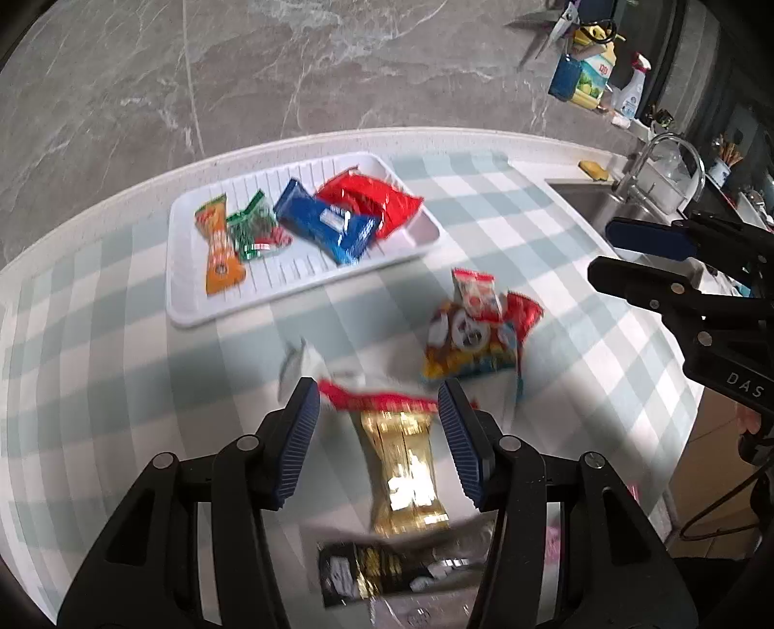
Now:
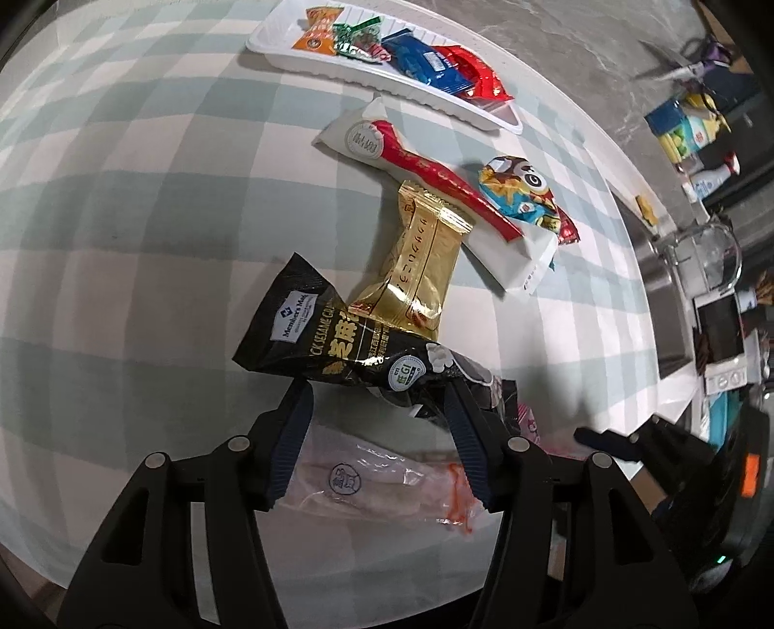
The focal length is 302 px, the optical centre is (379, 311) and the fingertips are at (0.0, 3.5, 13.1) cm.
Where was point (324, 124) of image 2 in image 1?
[278, 371]
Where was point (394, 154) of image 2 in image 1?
[346, 406]
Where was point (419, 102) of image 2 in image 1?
[342, 278]
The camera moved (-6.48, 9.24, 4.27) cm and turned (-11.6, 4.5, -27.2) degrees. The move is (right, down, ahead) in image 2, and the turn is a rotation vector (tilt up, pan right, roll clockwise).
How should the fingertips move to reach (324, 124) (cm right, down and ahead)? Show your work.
In image 1: (278, 371)
Lens distortion: too large to triangulate
Estimated depth ≈ 18.5 cm
Right of the camera ≈ -4.0 cm
Down from the camera ≈ -13.6 cm
From the fingertips = (right, down, depth) - fingertips = (-4.0, -13.6, 18.5) - (0.0, 3.5, 13.1) = (-4.0, -17.1, 5.4) cm
Would closing now pinch that exact spot? no
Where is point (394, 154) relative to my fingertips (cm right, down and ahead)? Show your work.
In image 1: (346, 406)
Lens distortion: too large to triangulate
Estimated depth ≈ 16.6 cm
Right of the camera ≈ 0.9 cm
Down from the camera ≈ -9.6 cm
From the fingertips = (right, down, depth) - fingertips = (0.9, -9.6, 16.6) - (0.0, 3.5, 13.1) = (0.9, -13.1, 3.5) cm
Would closing now pinch that exact spot? no
